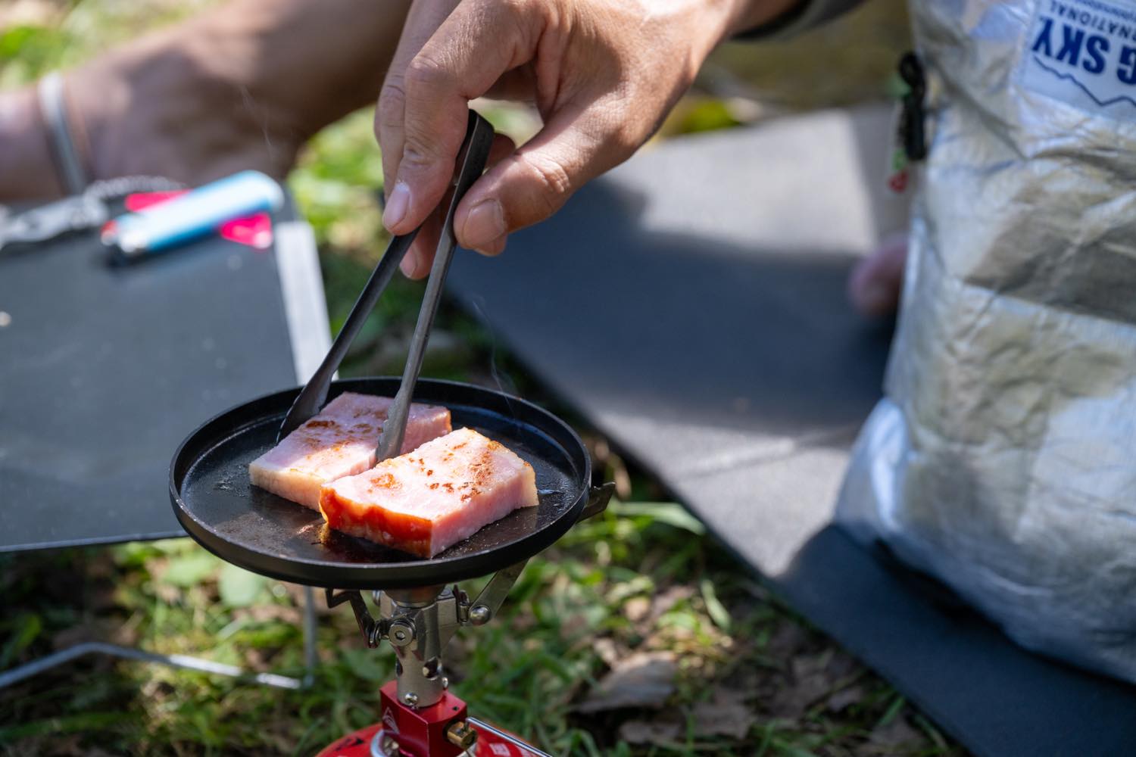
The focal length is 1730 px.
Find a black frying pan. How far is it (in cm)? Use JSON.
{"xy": [354, 559], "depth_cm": 54.1}
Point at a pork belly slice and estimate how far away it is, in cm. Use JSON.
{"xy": [431, 493], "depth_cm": 54.7}
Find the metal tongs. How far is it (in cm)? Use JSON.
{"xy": [379, 284], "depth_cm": 59.9}
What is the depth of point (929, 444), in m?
0.716
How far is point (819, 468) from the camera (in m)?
0.843
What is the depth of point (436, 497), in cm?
54.5
